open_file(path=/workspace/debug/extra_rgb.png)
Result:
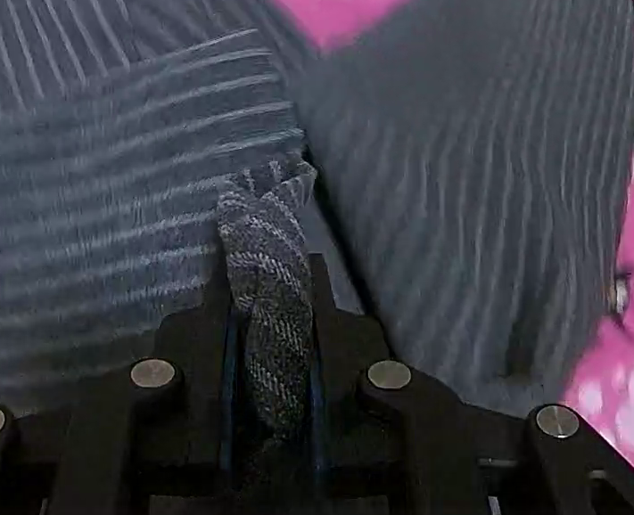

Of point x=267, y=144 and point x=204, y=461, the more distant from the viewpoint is point x=267, y=144.
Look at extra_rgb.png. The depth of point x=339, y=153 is 6.5 in.
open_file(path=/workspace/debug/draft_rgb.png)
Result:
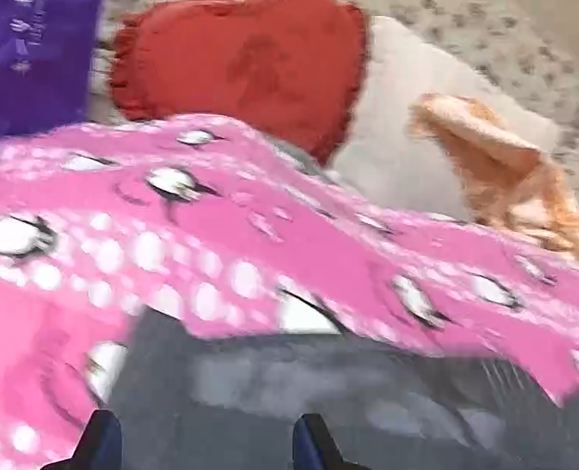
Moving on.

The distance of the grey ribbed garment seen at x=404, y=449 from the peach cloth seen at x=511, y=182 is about 22.6 in.
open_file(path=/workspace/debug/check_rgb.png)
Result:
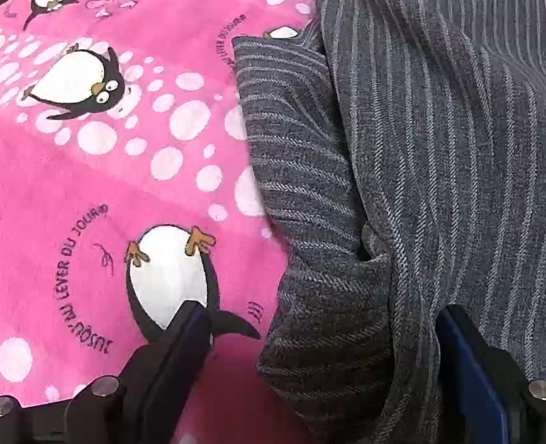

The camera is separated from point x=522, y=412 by 2.4 in.
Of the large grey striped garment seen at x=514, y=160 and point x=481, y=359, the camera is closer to point x=481, y=359.
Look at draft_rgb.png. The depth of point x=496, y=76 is 32.4 in.
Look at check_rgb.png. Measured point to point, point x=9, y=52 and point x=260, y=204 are 7.5 in apart.
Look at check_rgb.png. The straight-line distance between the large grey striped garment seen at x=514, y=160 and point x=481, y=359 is 2.9 in.
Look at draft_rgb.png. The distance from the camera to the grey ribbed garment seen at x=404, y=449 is 8.2 in.
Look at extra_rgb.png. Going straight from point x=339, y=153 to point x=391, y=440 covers 4.2 in.
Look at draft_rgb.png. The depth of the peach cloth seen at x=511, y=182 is 26.3 in.
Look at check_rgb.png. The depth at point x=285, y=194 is 4.9 in.
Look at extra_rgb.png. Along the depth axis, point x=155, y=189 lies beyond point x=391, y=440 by 2.5 in.
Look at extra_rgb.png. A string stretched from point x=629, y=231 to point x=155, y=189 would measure 9.0 in.
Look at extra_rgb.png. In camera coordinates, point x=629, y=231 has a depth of 9.7 in.
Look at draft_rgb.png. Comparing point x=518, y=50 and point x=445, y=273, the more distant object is point x=518, y=50.
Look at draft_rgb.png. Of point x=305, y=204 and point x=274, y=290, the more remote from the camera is point x=305, y=204.
